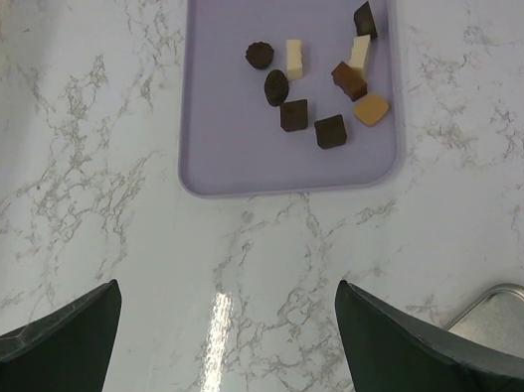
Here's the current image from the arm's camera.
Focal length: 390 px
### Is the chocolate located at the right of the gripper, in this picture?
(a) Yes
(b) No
a

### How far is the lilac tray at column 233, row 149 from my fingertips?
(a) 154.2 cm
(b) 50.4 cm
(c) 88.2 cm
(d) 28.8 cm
d

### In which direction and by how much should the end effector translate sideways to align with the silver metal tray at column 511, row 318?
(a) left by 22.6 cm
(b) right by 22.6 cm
b

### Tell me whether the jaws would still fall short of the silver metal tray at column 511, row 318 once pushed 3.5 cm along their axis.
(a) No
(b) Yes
b

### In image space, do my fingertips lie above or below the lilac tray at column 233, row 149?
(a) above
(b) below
b

